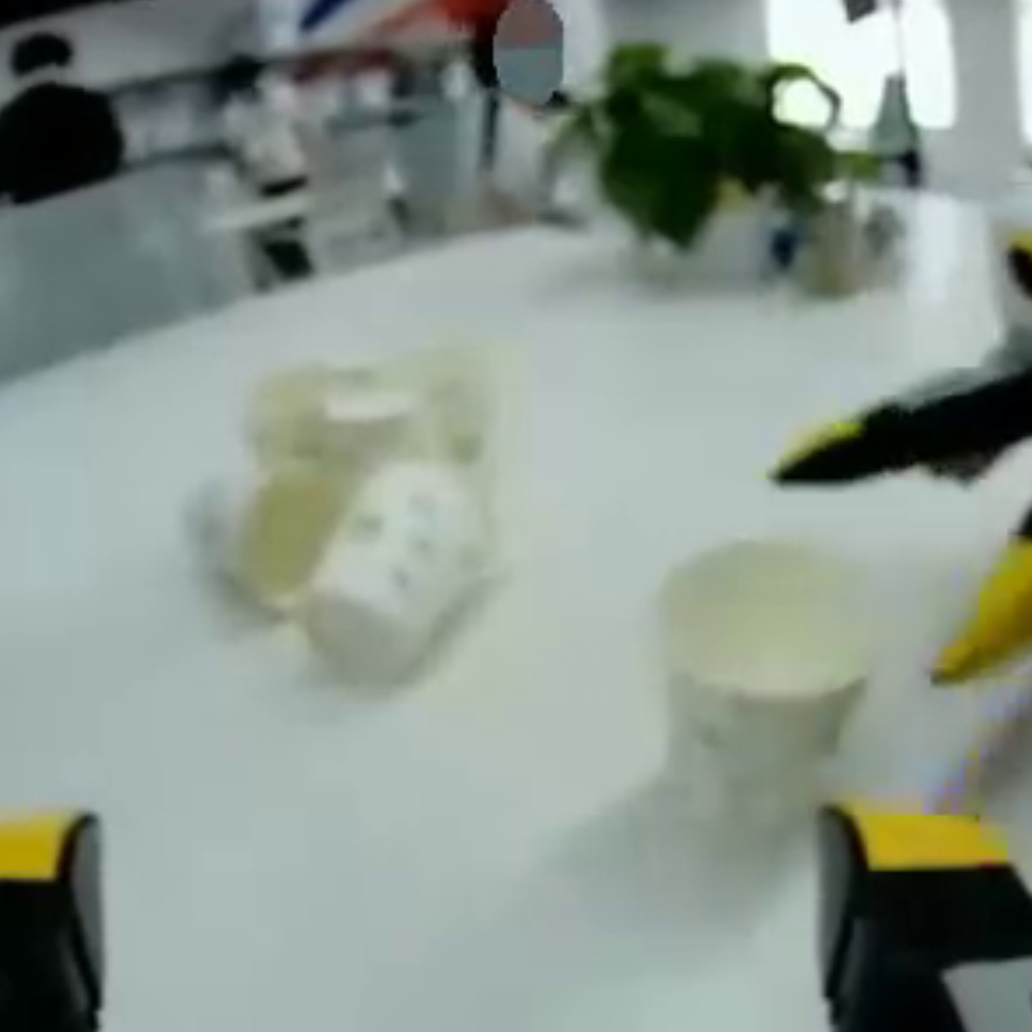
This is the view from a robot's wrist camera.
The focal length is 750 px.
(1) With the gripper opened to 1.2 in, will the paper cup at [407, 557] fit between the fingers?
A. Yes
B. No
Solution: B
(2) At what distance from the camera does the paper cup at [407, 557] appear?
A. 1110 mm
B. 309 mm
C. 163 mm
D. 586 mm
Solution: B
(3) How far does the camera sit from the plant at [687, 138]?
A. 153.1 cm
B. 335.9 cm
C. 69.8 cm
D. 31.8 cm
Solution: C
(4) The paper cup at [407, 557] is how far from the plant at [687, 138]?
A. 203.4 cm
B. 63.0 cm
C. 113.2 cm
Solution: B
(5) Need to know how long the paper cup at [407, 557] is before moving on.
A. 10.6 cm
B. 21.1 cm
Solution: A
